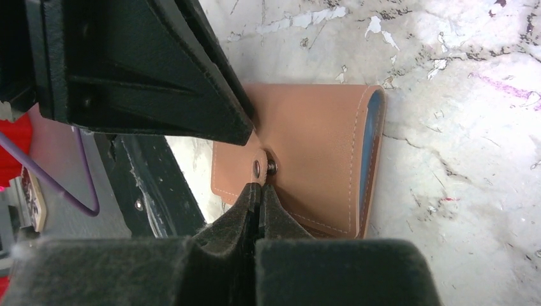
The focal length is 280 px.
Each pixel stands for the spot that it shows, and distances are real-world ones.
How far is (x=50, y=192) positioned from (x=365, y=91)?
0.611 m

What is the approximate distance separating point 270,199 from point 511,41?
107mm

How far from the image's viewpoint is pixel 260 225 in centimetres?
9.1

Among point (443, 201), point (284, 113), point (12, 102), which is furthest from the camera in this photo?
point (284, 113)

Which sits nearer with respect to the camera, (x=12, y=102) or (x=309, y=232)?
(x=12, y=102)

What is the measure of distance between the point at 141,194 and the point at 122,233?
2.85 inches

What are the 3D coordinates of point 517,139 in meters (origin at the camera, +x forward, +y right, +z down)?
(0.099, 0.088, -0.006)

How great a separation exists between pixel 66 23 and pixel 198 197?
0.505 feet

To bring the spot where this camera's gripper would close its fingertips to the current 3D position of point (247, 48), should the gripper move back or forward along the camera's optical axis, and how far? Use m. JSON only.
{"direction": "forward", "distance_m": 0.030}

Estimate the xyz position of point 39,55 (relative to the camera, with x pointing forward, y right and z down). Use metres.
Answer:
(0.092, -0.078, -0.034)

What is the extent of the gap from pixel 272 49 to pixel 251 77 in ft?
0.075

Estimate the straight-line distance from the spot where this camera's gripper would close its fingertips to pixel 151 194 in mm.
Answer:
163

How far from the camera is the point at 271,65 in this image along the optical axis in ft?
0.549

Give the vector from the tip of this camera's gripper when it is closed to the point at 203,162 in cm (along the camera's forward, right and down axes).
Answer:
(6.5, -4.8, -1.3)

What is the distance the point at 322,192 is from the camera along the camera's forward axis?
0.126 m

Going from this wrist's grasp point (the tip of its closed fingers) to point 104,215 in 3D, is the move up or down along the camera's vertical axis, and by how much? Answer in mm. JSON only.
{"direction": "down", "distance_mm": 57}

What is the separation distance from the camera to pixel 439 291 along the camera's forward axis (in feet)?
0.383

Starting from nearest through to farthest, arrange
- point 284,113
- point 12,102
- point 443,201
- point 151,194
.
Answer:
1. point 12,102
2. point 443,201
3. point 284,113
4. point 151,194

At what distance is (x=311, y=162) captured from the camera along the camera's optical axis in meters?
0.129

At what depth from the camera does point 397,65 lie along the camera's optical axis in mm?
123

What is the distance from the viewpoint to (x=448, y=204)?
11.3 cm

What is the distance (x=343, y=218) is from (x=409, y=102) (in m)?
0.058

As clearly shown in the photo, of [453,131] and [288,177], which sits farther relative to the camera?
[288,177]

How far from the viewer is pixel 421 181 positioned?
4.69 inches

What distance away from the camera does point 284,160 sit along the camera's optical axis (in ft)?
0.459

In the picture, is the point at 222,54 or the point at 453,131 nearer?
the point at 453,131

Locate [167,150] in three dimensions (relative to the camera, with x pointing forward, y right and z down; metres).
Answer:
(0.248, -0.093, -0.004)
